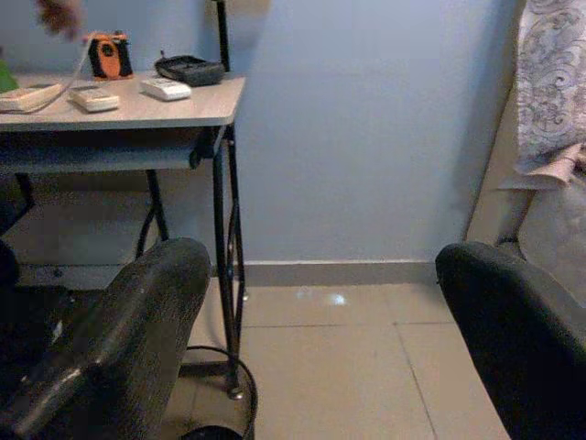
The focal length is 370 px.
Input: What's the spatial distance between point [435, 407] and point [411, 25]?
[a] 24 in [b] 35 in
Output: b
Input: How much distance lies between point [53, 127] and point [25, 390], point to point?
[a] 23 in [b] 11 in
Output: a
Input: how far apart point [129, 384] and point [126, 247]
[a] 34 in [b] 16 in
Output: a
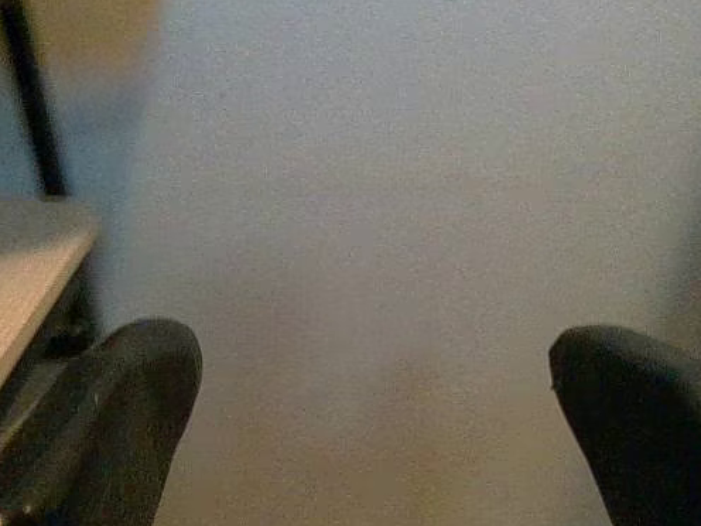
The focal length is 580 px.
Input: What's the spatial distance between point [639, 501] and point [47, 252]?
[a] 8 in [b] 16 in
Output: b
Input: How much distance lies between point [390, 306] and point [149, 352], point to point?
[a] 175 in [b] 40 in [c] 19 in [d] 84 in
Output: c
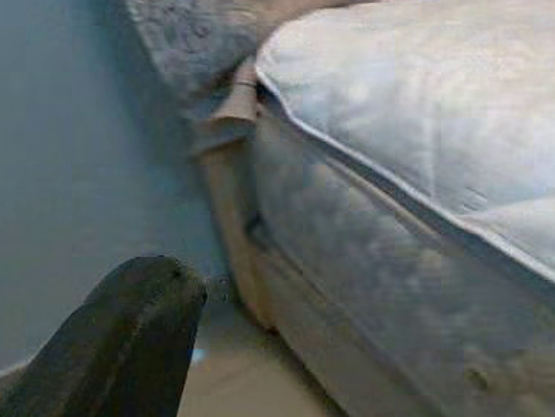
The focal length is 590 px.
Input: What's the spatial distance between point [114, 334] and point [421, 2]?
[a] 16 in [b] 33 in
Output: b
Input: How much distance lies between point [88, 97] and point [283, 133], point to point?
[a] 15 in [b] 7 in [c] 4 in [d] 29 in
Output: a
